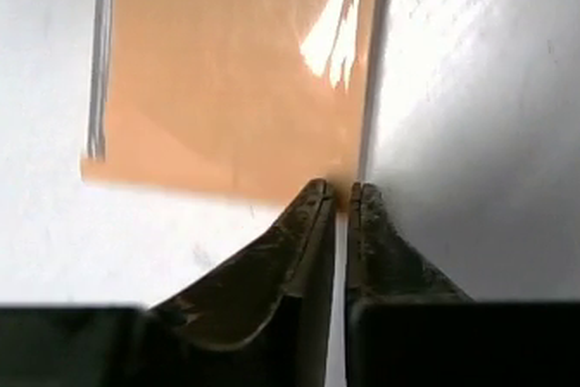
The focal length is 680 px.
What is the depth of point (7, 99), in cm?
17.4
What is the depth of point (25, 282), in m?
0.179
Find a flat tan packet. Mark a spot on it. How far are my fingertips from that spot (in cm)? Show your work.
Where the fingertips would meet: pixel (344, 198), depth ≈ 14.9 cm
Flat tan packet: pixel (235, 47), depth ≈ 16.1 cm
Ahead = object depth - fingertip depth = 16.1 - 14.9 = 1.2 cm
Right of the fingertips ≈ -2.6 cm
Down from the fingertips ≈ -3.4 cm
Straight-line distance = sqrt(ahead^2 + right^2 + down^2) = sqrt(1.2^2 + (-2.6)^2 + (-3.4)^2) = 4.4 cm
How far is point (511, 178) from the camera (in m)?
0.154
